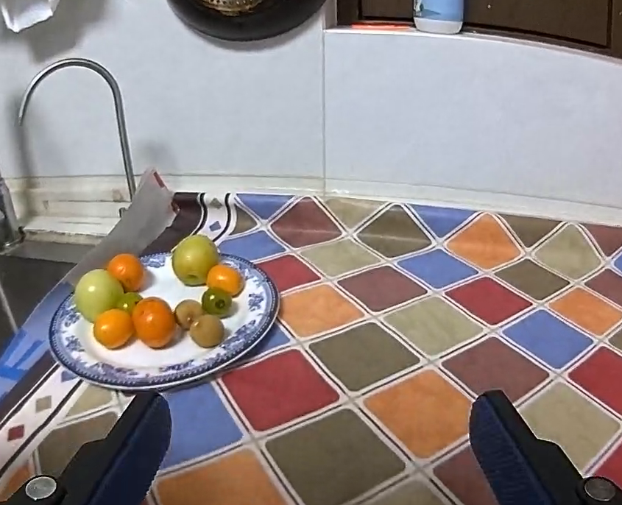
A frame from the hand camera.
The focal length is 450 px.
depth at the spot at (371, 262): 0.502 m
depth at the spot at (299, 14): 0.467 m
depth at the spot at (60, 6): 0.519 m
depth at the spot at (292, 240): 0.551 m
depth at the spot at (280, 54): 0.509 m
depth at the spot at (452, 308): 0.417 m
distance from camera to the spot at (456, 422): 0.293 m
